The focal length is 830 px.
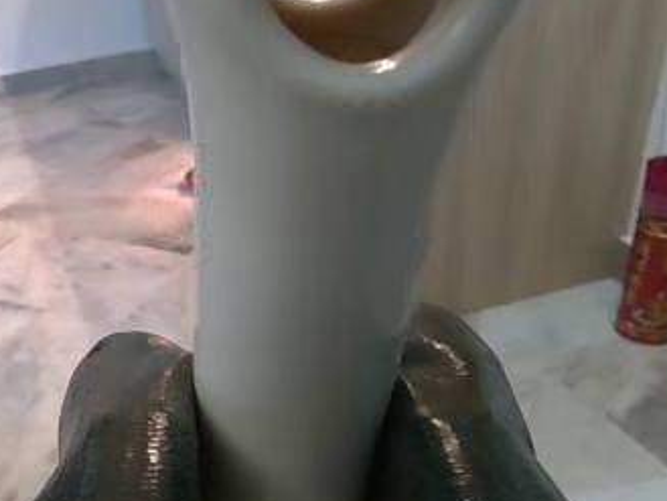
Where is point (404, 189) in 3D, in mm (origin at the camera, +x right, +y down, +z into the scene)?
(6, -5, 70)

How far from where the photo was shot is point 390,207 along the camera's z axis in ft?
0.229

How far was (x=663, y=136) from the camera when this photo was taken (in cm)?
150.0

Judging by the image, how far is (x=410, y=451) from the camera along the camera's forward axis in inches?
3.01

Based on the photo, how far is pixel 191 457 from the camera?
69 mm

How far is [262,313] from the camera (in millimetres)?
71

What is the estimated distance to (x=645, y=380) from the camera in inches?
54.13

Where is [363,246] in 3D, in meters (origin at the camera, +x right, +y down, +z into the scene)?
(0.002, 0.000, 0.071)

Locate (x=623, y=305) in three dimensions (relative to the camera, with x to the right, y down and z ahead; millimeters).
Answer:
(482, 96, 1467)

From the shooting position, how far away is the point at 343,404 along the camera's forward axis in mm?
74

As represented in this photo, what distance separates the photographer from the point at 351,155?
6.5 cm

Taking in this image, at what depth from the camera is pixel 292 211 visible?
0.067 metres

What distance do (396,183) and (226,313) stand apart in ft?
0.062
